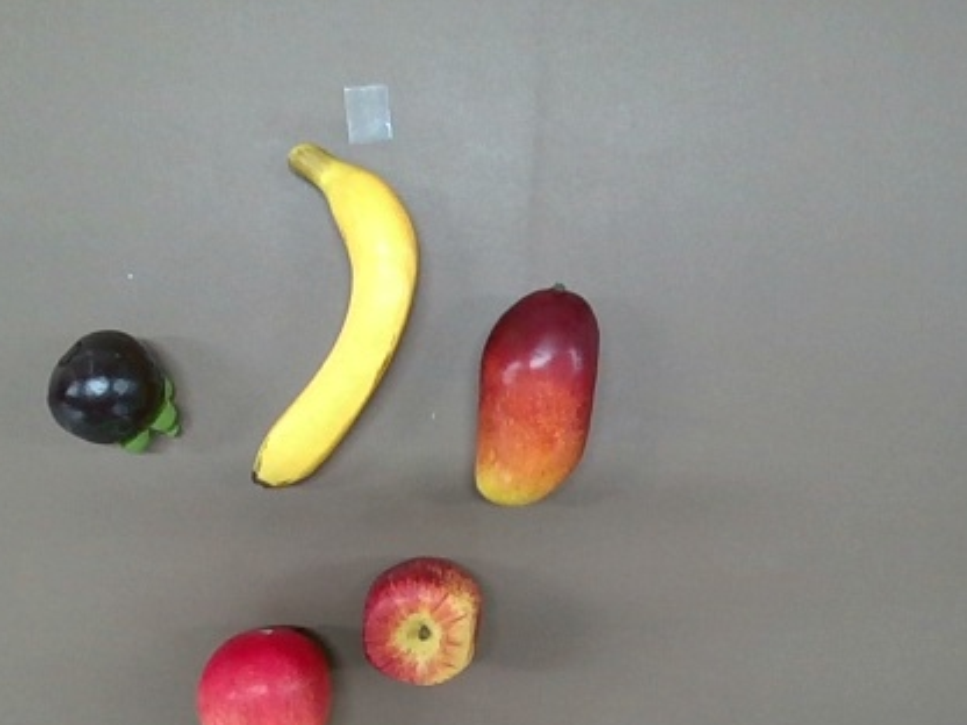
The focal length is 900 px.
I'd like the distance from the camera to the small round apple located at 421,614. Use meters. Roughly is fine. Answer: It's about 0.50 m away.
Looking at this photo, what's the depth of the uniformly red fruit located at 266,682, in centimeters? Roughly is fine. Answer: Roughly 50 cm.
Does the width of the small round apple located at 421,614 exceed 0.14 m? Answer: Nope
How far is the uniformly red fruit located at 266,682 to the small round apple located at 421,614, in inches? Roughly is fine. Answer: About 4 in.
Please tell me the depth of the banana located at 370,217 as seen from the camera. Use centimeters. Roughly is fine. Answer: The banana located at 370,217 sits about 48 cm away.
